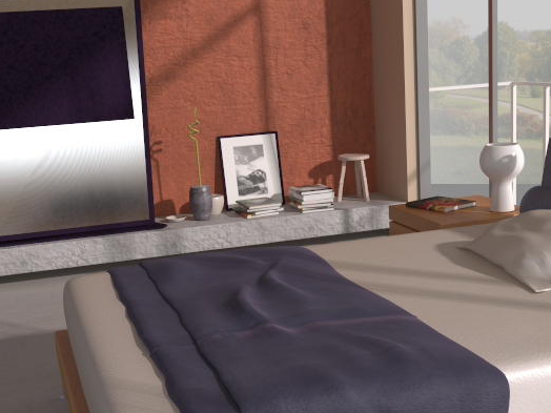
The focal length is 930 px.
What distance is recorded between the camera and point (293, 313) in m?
3.07

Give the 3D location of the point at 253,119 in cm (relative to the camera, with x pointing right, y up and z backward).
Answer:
(-16, 65, -706)

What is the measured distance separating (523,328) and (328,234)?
154 inches

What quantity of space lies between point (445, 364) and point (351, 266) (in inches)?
50.2

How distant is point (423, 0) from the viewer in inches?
262

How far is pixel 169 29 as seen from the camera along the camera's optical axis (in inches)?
267

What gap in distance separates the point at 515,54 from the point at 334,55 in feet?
54.9

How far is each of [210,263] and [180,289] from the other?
424mm

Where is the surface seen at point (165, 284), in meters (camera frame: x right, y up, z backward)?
(-0.42, -0.30, -3.59)

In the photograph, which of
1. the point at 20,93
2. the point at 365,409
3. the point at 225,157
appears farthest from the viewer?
the point at 225,157

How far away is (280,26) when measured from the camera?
702cm

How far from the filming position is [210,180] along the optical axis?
7.03m

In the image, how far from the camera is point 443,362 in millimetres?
2563

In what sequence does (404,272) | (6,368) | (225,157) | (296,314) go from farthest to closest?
(225,157) → (6,368) → (404,272) → (296,314)

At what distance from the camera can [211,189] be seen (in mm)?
7045

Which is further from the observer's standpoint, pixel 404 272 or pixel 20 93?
pixel 20 93

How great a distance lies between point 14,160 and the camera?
20.2 feet

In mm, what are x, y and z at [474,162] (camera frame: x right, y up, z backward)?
(5035, 1106, -23664)

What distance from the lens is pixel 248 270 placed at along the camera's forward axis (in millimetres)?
3689

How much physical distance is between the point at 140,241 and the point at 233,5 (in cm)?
187

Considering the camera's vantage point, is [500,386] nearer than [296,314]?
Yes

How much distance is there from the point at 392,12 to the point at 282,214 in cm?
166

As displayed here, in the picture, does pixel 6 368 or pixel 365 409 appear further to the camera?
pixel 6 368
